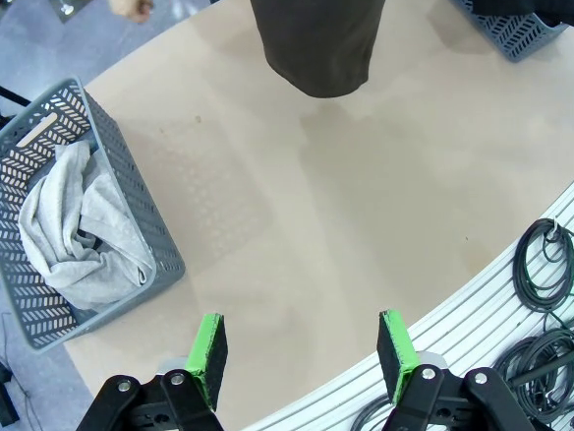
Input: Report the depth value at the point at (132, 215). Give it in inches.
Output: 13.8 inches.
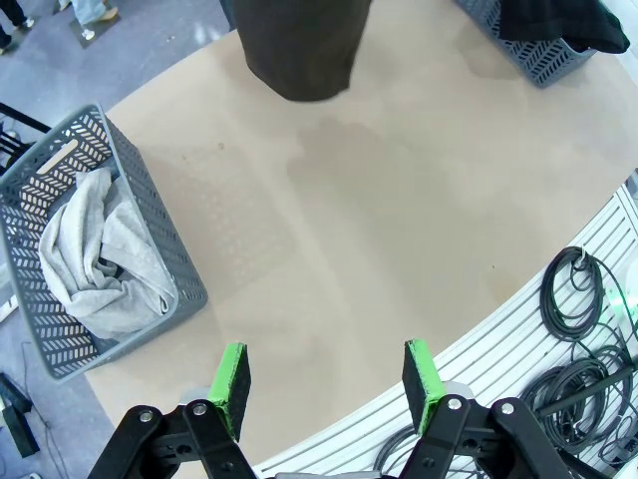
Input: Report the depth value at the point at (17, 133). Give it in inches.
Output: 59.1 inches.
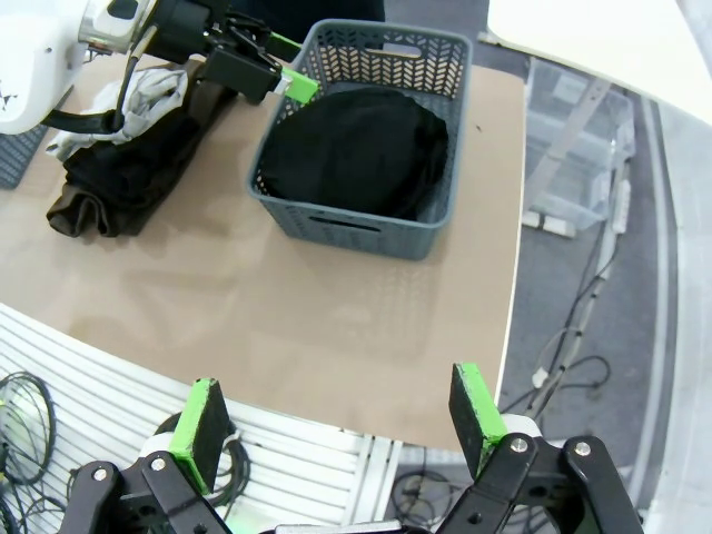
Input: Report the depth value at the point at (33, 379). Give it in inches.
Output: 24.9 inches.
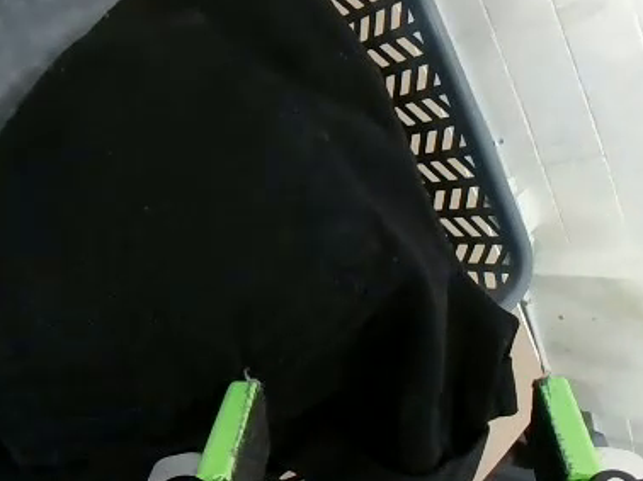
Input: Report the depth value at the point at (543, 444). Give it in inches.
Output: 5.0 inches.
